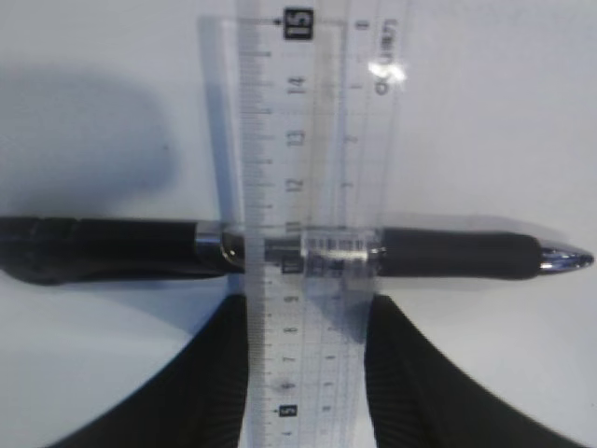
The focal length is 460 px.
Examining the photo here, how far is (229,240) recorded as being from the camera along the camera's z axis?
4.08 inches

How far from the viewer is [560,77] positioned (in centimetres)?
10.0

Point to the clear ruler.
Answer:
(308,139)

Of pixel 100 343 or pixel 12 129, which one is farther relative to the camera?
pixel 100 343

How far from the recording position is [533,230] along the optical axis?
0.381ft

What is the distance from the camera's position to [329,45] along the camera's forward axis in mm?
89

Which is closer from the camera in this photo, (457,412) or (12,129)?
(457,412)

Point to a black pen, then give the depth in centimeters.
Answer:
(447, 254), 10.8 centimeters

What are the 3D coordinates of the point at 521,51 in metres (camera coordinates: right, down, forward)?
(0.047, -0.033, 0.097)

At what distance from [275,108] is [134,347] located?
73 mm

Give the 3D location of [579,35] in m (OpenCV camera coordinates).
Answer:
(0.059, -0.036, 0.097)

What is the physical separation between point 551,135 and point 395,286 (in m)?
0.05

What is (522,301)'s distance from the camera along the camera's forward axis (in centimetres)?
12.6

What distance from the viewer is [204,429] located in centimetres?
7.0

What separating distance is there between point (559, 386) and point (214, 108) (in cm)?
13.1

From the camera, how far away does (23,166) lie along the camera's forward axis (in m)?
0.10

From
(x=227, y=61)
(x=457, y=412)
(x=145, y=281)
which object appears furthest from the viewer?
(x=145, y=281)

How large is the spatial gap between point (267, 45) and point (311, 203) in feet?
0.11

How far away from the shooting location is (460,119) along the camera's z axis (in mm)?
102
